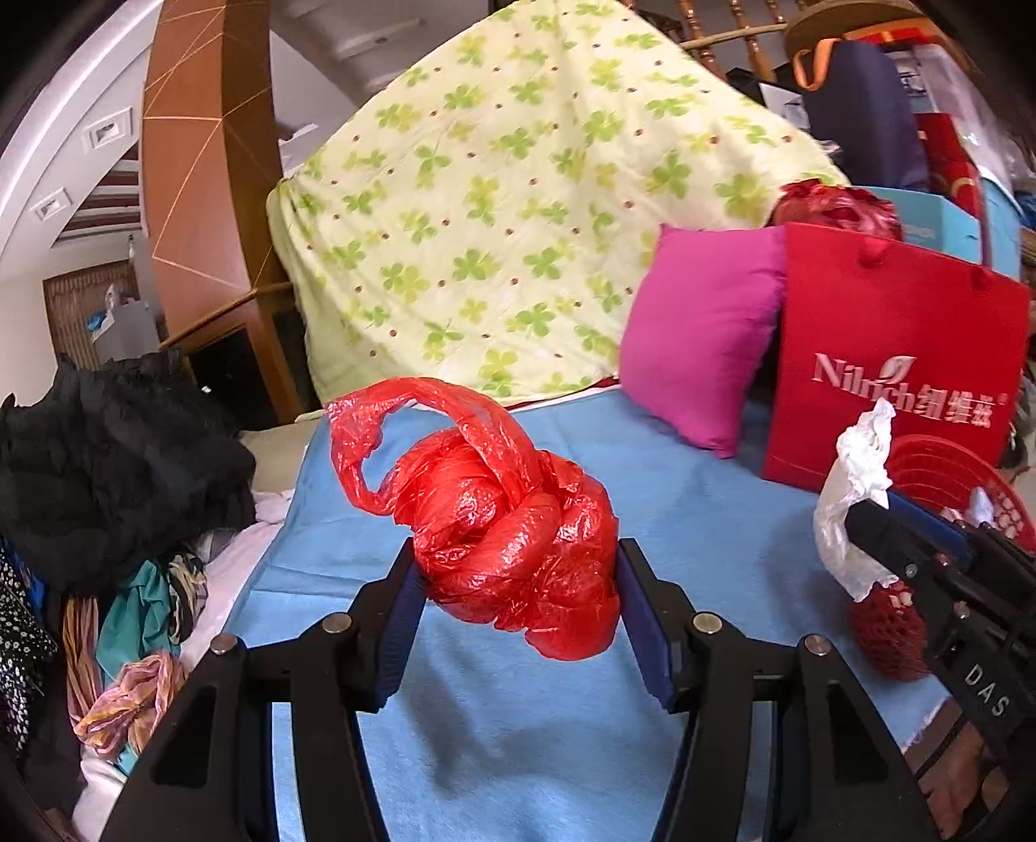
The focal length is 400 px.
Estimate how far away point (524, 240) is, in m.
1.008
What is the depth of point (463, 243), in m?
1.007
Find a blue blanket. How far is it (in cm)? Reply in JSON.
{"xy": [518, 744], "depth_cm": 25.0}
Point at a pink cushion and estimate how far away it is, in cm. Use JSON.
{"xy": [700, 330], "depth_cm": 53.3}
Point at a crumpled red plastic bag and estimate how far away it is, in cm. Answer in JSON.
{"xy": [511, 544], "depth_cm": 9.5}
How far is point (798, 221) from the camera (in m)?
0.401
